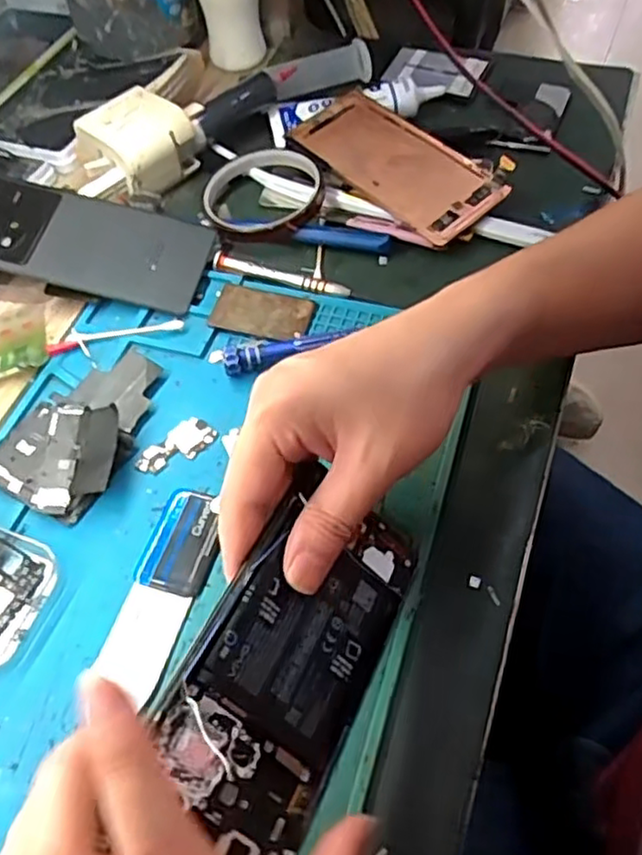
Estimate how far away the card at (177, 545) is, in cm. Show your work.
Opposite edges: (206, 494), (165, 592)
Actual size ≈ 5.3 cm
Size in the image = √((206 - 165)² + (592 - 494)²) = 106 px
Focal length ≈ 670 px
Distance = focal length × actual size / size in the image = 670 × 5.3 / 106 = 33.5 cm
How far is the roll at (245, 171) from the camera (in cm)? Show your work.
Opposite edges: (202, 194), (324, 194)
Actual size ≈ 8.6 cm
Size in the image = 324 - 202 = 122 px
Distance = focal length × actual size / size in the image = 670 × 8.6 / 122 = 47.2 cm
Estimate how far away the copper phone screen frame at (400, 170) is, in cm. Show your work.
Opposite edges: (325, 109), (478, 221)
Actual size ≈ 13.4 cm
Size in the image = √((478 - 325)² + (221 - 109)²) = 190 px
Distance = focal length × actual size / size in the image = 670 × 13.4 / 190 = 47.3 cm
